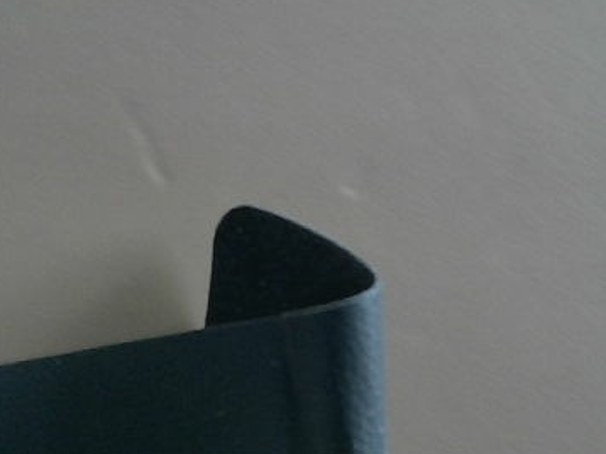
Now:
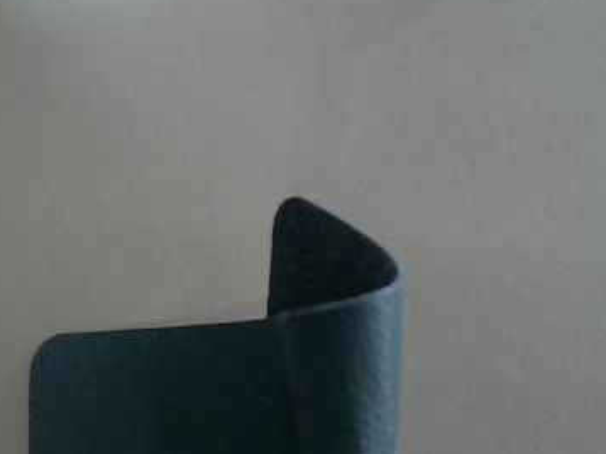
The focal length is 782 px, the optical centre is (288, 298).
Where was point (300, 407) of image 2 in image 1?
moved
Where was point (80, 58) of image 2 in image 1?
out of view
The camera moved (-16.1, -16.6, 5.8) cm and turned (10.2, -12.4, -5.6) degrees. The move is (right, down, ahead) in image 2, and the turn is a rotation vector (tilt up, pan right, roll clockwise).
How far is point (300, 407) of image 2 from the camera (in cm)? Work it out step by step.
In image 1: it moved, so can't triangulate
Estimated depth ~ 15.6 cm
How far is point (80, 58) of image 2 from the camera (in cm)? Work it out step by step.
In image 1: out of view, so can't triangulate
Estimated depth ~ 22.6 cm
